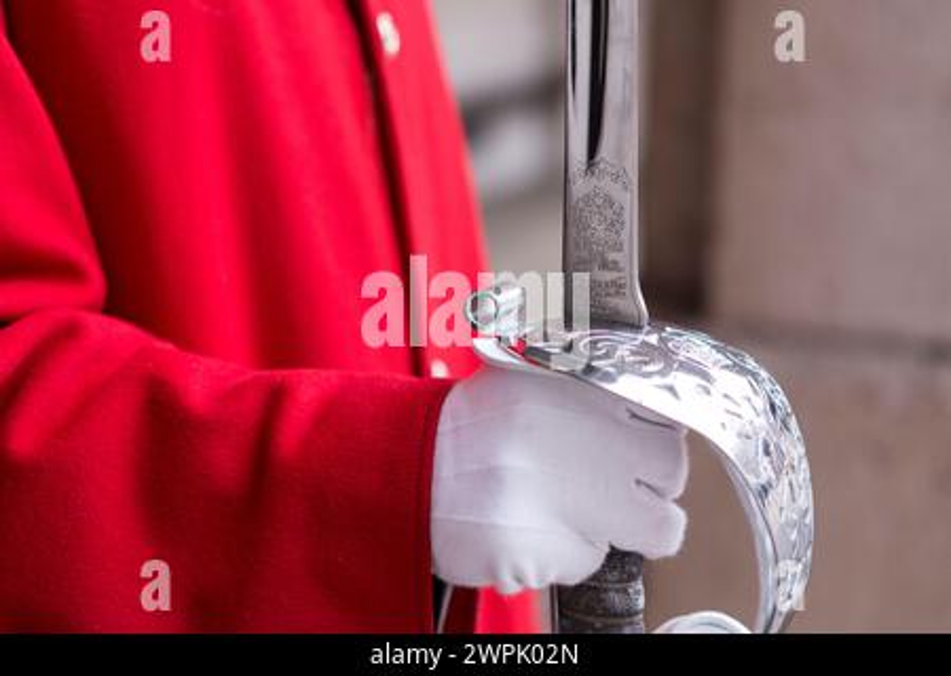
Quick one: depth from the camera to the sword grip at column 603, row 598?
969 mm

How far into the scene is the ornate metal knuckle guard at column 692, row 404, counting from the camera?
899 mm

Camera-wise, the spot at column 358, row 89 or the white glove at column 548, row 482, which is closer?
the white glove at column 548, row 482

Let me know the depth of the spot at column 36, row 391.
947 mm

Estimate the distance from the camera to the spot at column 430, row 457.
945 mm

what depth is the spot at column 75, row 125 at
1028 mm

